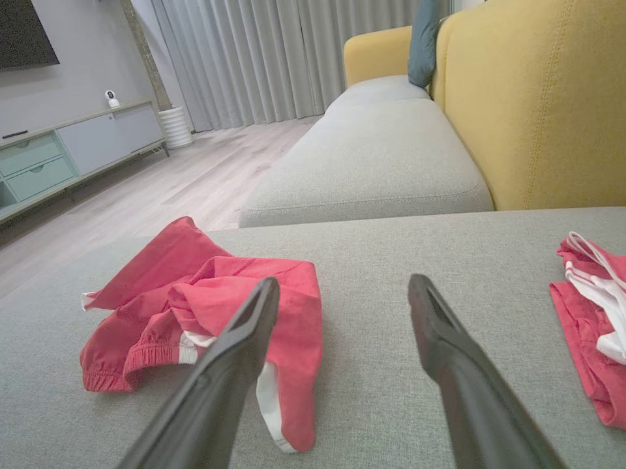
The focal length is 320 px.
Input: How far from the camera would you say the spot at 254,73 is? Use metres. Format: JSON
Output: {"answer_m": 3.744}
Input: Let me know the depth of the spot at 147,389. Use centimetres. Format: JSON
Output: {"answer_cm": 28.4}
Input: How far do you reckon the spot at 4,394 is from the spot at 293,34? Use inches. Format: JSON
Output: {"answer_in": 151.8}
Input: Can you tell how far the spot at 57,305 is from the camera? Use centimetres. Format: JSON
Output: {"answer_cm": 45.0}
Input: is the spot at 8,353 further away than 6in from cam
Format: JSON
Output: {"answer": true}
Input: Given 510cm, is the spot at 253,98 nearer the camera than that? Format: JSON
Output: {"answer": true}
